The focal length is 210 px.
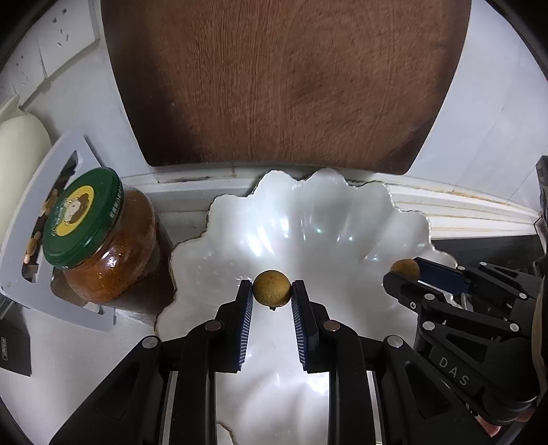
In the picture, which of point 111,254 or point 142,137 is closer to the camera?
point 111,254

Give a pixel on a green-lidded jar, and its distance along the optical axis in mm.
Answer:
(102, 239), 97 mm

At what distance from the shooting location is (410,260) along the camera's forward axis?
13.9cm

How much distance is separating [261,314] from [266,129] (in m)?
0.169

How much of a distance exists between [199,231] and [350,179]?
0.200m

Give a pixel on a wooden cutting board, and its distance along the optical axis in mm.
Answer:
(284, 82), 119 mm

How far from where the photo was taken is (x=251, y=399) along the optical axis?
141 mm

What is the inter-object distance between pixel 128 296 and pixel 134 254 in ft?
0.131

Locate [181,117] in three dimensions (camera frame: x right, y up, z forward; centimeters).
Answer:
(-7.2, 9.1, 13.9)

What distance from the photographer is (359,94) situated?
120mm

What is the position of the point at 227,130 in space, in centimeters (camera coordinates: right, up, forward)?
(-3.5, 8.2, 15.3)

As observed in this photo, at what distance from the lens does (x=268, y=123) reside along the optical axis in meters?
0.148

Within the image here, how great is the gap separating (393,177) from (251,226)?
19.4 centimetres

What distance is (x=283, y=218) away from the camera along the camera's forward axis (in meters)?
0.226

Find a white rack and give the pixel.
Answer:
(20, 239)

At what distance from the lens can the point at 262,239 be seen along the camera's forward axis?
8.67 inches

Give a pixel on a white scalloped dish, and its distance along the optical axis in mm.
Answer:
[308, 219], 236 mm

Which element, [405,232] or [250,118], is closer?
[250,118]

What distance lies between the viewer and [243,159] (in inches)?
7.08

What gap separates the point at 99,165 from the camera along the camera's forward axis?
0.182m

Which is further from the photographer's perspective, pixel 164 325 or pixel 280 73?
pixel 164 325

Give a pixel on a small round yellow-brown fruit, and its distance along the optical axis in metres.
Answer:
(272, 288), 0.112 metres
